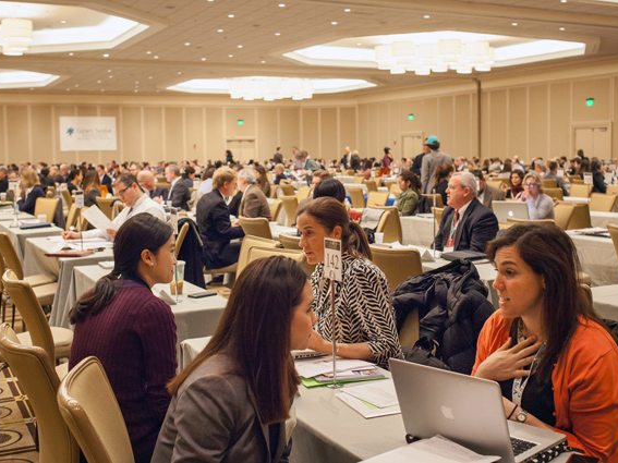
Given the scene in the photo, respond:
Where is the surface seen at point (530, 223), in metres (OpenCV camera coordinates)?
(0.71, -0.02, 2.60)

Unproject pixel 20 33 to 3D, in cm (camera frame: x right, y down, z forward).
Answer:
(-490, -337, 1376)

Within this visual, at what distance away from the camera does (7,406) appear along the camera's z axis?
538 centimetres

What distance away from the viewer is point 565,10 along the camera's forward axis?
14.1 metres

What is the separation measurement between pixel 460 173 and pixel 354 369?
350 cm

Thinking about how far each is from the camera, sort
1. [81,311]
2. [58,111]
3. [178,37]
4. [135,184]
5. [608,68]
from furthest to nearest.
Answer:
[58,111]
[608,68]
[178,37]
[135,184]
[81,311]

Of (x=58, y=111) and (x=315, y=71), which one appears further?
(x=58, y=111)

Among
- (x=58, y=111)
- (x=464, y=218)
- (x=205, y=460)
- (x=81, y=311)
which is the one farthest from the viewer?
(x=58, y=111)

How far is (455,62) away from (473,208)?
1139cm

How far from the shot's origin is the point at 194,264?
280 inches

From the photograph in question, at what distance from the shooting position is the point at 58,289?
640 centimetres

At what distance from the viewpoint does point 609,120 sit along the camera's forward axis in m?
22.0

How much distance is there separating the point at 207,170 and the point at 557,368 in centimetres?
1121

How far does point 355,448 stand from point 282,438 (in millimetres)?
352

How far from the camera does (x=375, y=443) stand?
232cm

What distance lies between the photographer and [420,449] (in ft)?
6.77

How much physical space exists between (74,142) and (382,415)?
30.4 metres

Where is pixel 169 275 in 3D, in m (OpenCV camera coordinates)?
(-0.57, 0.18, 3.28)

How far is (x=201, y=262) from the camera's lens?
715 cm

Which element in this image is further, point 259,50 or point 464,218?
point 259,50

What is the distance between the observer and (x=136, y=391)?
9.22 feet

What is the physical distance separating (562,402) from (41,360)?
63.0 inches

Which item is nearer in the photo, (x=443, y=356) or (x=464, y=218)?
(x=443, y=356)
